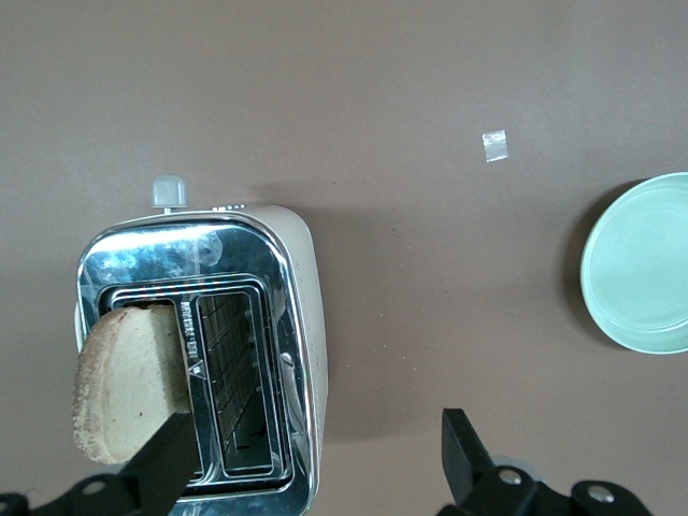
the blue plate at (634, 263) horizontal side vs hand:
right
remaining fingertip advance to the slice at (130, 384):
0.095 metres
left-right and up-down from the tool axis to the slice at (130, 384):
left: 0.127 metres, down: 0.023 metres
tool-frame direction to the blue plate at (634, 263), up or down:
up
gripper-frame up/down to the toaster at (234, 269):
up: 0.048 metres
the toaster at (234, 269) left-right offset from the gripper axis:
left: 0.064 metres
